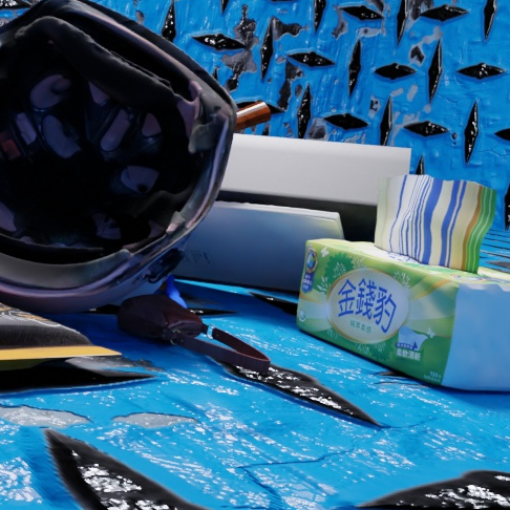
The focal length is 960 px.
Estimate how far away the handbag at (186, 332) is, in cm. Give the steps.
Opposite edges: (117, 314), (269, 359)
Actual span ≈ 11.1 cm
Span in the image = √((269 - 117)² + (359 - 314)²) = 159 px
Distance = focal length · actual span / span in the image = 960 · 11.1 / 159 = 67.0 cm
